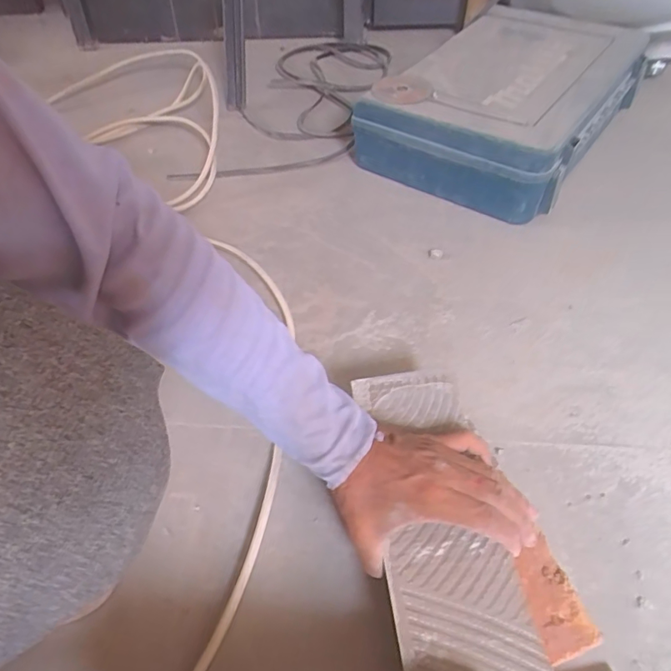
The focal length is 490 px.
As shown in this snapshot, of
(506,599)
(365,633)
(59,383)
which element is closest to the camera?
(59,383)

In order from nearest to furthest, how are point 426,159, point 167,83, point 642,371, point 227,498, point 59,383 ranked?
1. point 59,383
2. point 227,498
3. point 642,371
4. point 426,159
5. point 167,83

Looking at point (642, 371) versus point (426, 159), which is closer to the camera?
point (642, 371)

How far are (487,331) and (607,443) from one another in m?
0.173

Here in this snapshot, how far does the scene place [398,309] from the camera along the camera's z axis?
0.605 m

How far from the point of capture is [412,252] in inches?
26.06

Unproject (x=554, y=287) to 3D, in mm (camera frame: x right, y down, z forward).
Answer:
(275, -60, 615)

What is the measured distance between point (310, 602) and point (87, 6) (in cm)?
127.5

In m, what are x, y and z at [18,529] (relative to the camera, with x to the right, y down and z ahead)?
(-0.079, 0.048, 0.120)

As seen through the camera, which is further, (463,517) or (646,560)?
(646,560)

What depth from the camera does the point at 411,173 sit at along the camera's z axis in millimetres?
735

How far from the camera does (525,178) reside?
64.3cm

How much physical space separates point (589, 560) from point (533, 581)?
0.090 metres

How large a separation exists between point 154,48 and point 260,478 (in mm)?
1030

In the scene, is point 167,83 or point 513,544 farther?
point 167,83

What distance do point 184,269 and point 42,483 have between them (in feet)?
0.654

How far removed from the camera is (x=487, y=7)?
964mm

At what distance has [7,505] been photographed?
0.118m

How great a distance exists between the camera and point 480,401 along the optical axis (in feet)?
1.702

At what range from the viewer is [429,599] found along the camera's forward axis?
35.1 cm

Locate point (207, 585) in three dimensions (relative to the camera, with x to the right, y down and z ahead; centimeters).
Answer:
(-11.0, 21.5, 41.8)

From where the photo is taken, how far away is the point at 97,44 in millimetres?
1108

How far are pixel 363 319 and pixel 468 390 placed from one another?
149 mm
